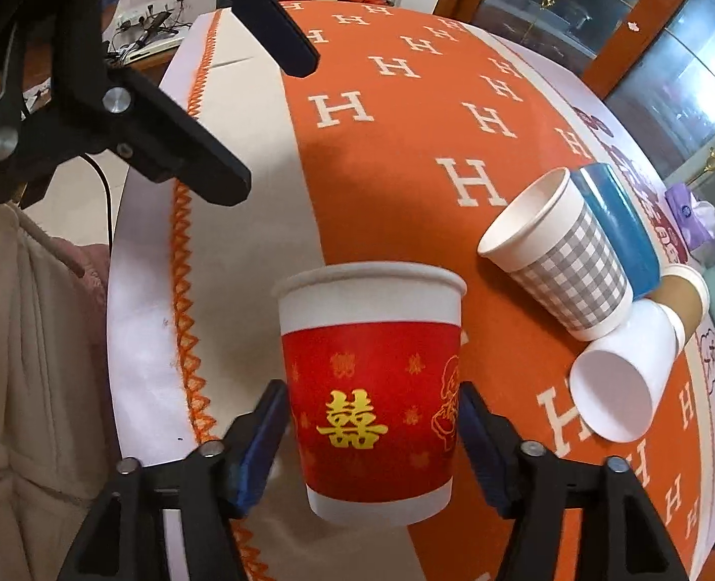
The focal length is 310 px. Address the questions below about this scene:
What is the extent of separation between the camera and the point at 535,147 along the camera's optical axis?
0.25m

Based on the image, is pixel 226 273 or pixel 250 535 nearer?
pixel 250 535

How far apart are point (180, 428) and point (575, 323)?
211mm

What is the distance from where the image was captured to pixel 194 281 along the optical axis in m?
0.14

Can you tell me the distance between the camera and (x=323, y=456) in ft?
0.26

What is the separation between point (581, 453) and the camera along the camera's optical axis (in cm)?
13.8

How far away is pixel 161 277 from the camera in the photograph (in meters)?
0.14

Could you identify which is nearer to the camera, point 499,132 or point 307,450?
point 307,450

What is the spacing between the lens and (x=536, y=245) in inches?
5.04

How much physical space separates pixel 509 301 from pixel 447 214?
0.07 m

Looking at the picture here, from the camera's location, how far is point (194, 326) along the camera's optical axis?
0.438 feet

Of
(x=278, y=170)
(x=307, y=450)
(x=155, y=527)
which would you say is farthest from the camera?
(x=278, y=170)

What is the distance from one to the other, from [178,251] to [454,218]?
0.16 metres

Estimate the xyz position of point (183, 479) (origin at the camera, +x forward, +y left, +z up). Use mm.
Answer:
(57, 44, -45)

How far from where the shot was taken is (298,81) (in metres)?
0.23

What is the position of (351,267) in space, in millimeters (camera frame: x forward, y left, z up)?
(80, 1, 6)

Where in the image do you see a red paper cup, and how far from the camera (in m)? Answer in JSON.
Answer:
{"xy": [373, 399], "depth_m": 0.076}

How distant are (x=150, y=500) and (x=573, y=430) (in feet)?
0.70
